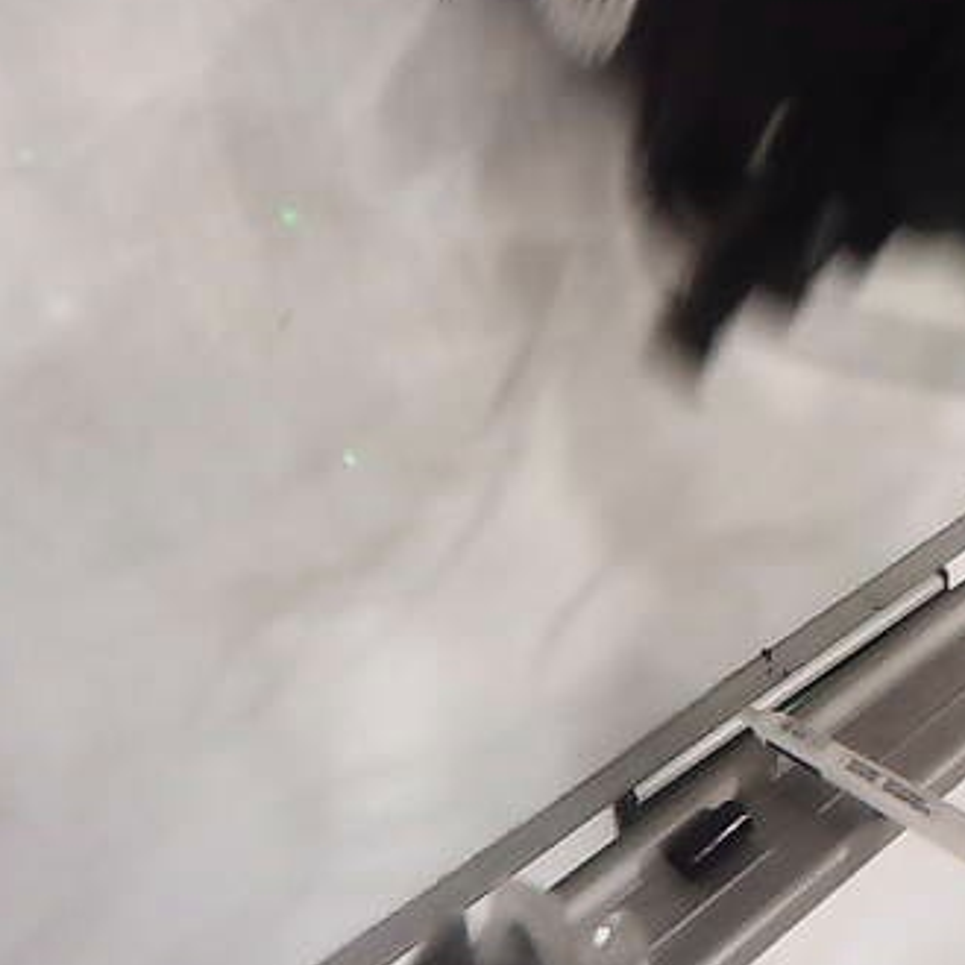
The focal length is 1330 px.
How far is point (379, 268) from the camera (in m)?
0.358
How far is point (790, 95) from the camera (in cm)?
31.3
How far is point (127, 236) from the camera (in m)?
0.311
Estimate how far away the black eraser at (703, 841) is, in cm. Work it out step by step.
True size ≈ 3.5 cm
Edge pixels: (676, 869), (740, 805)
Size in the image = √((740 - 676)² + (869 - 805)²) = 91 px
Depth = focal length · true size / size in the image = 1330 · 3.5 / 91 = 51.2 cm
